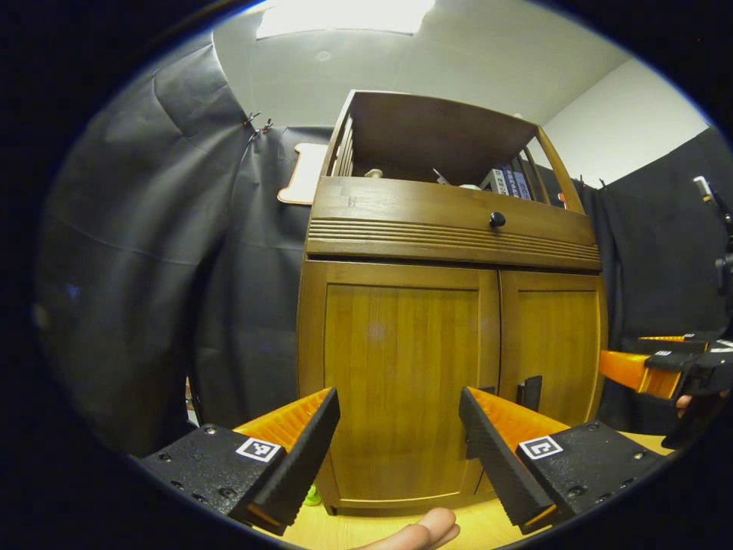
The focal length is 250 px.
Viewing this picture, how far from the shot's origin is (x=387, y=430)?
0.854 ft

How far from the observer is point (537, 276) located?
1.069 ft

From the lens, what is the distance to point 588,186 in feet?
2.993

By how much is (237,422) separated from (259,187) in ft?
2.896

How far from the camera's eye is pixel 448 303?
309mm

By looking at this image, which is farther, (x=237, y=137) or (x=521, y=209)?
(x=237, y=137)

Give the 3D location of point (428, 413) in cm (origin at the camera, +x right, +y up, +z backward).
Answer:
(7.7, -21.0, -26.8)

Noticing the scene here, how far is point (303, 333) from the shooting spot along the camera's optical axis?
0.932ft

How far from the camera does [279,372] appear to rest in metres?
0.618

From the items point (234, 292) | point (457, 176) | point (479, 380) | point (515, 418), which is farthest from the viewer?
point (457, 176)

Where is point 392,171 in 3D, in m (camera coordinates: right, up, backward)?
(0.086, 0.433, -0.821)

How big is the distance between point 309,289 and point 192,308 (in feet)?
1.506

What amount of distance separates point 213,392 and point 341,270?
59.9 cm

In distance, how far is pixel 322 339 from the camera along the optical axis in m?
0.284

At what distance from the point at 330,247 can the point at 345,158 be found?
0.420 metres

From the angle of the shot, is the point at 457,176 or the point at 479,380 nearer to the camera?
the point at 479,380

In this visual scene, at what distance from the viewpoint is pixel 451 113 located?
0.550 metres

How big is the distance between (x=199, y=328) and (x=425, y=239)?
0.632 m

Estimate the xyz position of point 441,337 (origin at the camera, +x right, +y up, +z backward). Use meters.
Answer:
(0.096, -0.092, -0.297)

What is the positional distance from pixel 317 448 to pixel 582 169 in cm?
192.8

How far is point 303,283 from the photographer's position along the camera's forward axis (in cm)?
30.3

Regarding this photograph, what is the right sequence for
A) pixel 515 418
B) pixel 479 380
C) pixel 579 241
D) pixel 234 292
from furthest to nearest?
pixel 234 292
pixel 579 241
pixel 479 380
pixel 515 418

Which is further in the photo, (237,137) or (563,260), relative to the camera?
(237,137)
